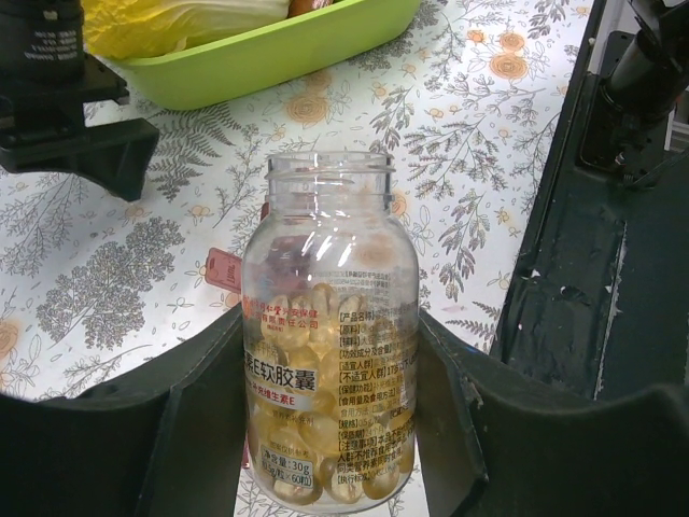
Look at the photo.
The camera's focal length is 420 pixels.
Operator: Please report the distance between the lens and point column 226, row 265. Measure in meters. Return JSON.
Robot: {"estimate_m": 0.304}
Operator: Camera-wise, point column 518, row 325 or point column 404, row 429, which is closer? Return JSON.
Robot: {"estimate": "point column 404, row 429"}
Operator: How far from the camera would you say point column 186, row 495 is, in meters? Return JSON.
Robot: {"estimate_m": 0.080}
Operator: Compute the depth of point column 342, row 29 in camera coordinates. Measure in meters. Return JSON.
Robot: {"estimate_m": 0.399}
